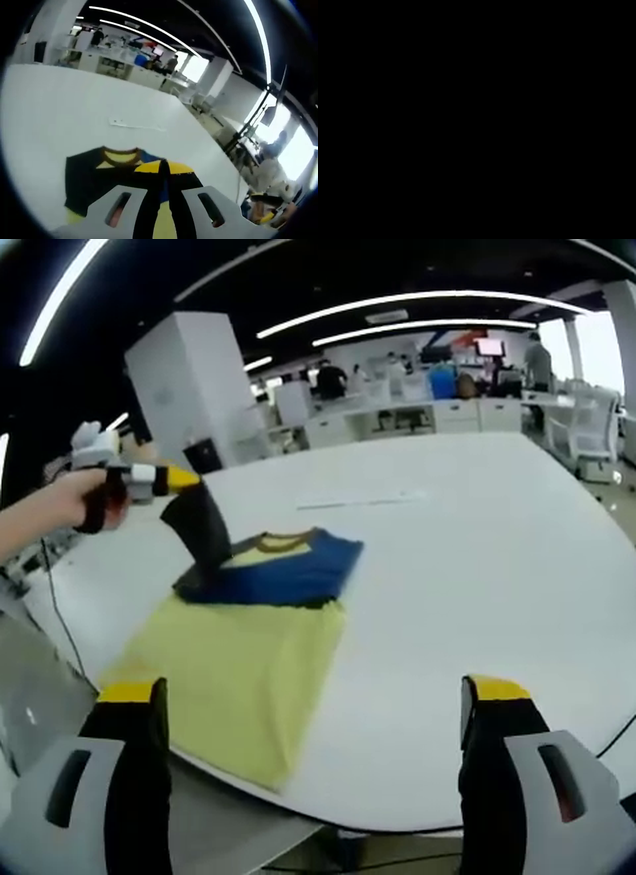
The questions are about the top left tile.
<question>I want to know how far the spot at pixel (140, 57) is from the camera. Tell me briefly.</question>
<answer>Close to 2.04 m.</answer>
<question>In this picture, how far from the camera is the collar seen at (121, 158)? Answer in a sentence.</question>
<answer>That's 0.29 m.</answer>
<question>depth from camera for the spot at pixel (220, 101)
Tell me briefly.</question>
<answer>Somewhere near 4.73 m.</answer>
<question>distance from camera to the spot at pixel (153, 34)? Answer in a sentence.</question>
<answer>The depth is 5.49 m.</answer>
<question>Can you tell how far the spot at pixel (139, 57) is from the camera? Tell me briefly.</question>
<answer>Maybe 2.04 m.</answer>
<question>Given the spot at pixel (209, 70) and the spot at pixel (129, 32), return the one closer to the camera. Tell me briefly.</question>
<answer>the spot at pixel (209, 70)</answer>
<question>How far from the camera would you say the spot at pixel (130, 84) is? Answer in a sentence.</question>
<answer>I'd estimate 0.89 m.</answer>
